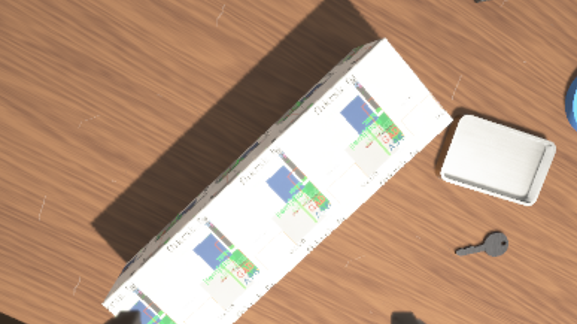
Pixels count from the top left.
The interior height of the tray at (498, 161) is 8 mm.
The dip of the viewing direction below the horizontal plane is 79°.
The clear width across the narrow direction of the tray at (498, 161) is 47 mm.
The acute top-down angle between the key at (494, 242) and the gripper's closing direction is 2°.
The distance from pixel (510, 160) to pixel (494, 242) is 65 mm.
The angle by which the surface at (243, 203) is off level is 0°.
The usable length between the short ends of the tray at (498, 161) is 76 mm.
